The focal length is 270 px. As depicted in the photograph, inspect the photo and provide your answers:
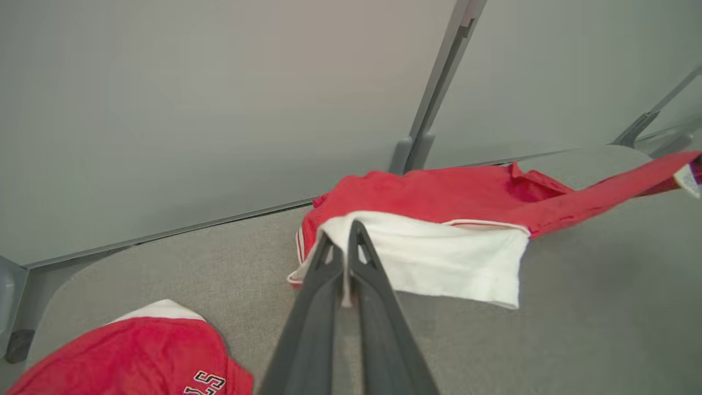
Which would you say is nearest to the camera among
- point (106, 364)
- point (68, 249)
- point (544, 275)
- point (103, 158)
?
point (106, 364)

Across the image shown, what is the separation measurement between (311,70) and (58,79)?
34.3 cm

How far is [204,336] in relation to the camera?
246mm

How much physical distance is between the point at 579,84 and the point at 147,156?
1.07 metres

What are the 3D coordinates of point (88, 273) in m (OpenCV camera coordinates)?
(-0.313, 0.075, 0.307)

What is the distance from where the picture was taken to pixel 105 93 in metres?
0.36

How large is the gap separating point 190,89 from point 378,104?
342 millimetres

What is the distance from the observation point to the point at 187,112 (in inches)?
16.82

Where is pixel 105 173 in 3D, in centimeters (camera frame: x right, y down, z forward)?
(-43.0, -6.6, 45.6)

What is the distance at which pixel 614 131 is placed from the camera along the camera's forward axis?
3.440 ft

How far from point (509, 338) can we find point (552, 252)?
0.15 metres

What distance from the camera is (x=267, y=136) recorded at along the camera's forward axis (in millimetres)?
523

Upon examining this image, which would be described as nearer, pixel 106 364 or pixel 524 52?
pixel 106 364

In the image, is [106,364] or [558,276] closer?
[106,364]

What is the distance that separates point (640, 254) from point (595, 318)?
0.16m

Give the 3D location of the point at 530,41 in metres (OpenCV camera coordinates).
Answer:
(0.389, -0.366, 0.562)

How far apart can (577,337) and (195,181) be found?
2.159 feet

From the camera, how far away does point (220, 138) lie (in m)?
0.49

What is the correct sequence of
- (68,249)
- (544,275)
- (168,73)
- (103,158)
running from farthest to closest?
(68,249)
(103,158)
(168,73)
(544,275)

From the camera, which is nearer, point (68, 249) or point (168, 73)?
point (168, 73)

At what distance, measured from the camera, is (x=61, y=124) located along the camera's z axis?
1.206ft

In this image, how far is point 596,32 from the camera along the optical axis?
59.2 centimetres

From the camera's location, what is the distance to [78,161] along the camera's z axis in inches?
16.57
